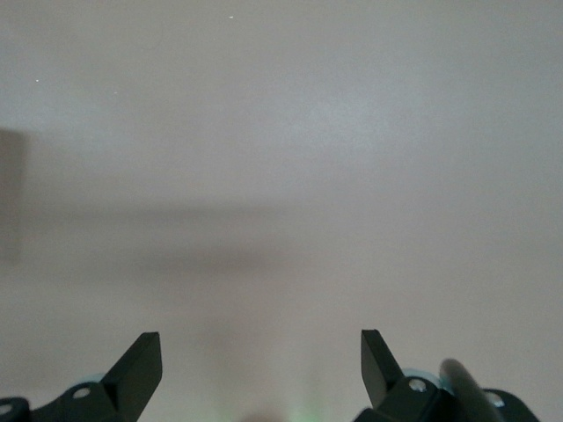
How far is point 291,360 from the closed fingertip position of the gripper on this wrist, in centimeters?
55.9

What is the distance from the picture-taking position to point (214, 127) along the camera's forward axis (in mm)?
605

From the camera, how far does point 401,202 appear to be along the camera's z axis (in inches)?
24.38

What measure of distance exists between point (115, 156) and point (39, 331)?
38.8 centimetres

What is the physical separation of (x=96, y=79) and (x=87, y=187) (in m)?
0.194

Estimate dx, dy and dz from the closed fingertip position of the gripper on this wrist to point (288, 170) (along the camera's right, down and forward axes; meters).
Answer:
(0.019, -0.136, 0.451)

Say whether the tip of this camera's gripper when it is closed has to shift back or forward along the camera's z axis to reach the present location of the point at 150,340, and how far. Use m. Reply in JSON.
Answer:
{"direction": "back", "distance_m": 0.024}

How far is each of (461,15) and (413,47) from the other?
94 mm

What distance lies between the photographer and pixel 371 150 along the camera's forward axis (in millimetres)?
606

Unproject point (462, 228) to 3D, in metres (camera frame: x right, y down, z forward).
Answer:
(0.329, 0.029, 0.624)

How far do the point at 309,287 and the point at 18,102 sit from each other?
2.051ft

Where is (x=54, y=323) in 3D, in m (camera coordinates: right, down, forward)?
(-0.453, 0.221, 0.667)

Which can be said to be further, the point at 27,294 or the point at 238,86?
the point at 27,294

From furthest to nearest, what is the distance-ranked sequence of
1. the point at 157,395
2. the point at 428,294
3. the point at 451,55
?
the point at 157,395, the point at 428,294, the point at 451,55

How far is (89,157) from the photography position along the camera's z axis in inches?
24.28

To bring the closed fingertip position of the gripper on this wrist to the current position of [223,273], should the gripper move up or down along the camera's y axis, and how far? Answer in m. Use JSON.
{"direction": "down", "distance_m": 0.057}

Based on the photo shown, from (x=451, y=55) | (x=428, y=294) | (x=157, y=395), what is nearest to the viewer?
(x=451, y=55)

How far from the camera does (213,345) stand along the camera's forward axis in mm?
668

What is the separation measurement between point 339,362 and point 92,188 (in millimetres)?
578

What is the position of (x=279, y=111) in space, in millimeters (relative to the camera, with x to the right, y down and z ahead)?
(-8, -178, 599)

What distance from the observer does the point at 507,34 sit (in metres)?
0.572

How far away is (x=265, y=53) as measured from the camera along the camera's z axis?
0.584 metres

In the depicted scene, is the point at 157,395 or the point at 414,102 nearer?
the point at 414,102

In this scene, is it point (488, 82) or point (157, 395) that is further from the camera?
point (157, 395)

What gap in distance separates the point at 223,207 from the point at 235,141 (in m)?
0.122

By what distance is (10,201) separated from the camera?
2.069ft

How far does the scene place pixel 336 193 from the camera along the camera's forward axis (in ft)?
2.031
